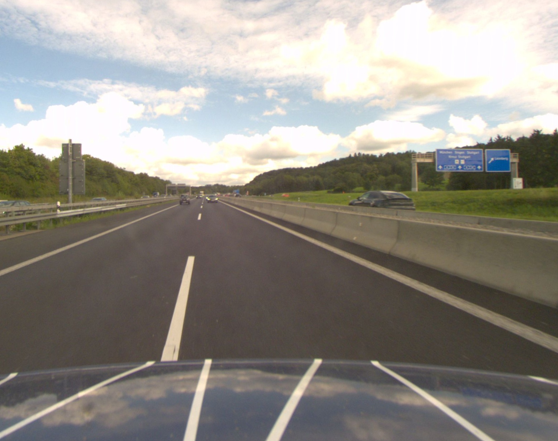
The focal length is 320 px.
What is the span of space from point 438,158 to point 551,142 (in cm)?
4667

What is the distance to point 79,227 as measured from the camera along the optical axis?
1550cm

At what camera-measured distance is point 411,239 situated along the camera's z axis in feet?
25.3

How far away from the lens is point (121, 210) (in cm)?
3039

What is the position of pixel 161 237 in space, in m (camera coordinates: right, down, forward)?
(-4.64, 0.66, 12.01)

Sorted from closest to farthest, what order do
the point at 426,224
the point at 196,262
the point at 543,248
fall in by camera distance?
the point at 543,248
the point at 196,262
the point at 426,224

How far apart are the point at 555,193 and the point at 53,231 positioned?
36.1m

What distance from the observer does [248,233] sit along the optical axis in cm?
1311

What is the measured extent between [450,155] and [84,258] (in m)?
68.1

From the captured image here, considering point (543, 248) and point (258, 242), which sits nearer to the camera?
point (543, 248)

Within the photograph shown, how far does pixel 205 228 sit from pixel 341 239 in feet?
22.4

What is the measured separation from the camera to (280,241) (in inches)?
447

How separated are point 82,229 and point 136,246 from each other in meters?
7.13

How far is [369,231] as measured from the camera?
9.45m

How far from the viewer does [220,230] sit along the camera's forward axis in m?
14.6

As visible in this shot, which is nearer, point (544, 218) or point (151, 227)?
point (151, 227)

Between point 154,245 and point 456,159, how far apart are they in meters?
66.4

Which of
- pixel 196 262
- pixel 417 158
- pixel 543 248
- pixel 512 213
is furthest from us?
pixel 417 158

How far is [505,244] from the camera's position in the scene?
6883 mm

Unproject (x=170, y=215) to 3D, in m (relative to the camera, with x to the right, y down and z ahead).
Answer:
(-8.42, -0.32, 23.68)

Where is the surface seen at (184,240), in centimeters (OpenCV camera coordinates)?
(-349, 72, 1134)

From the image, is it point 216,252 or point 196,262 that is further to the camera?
point 216,252

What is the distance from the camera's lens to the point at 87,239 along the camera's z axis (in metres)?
11.3
